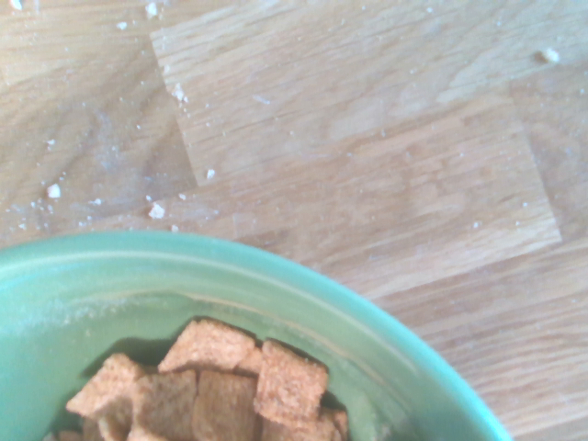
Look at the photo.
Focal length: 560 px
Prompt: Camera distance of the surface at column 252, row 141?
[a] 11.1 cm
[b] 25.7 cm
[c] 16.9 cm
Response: c

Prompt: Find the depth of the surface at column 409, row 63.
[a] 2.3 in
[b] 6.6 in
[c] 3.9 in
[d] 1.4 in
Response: b

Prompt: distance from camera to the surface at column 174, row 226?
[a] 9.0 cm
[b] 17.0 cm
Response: b

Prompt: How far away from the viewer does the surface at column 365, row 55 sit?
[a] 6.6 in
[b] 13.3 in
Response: a

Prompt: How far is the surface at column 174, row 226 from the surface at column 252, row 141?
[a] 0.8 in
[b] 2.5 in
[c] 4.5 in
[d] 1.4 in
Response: d

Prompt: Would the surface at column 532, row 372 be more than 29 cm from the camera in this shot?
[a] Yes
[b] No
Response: b

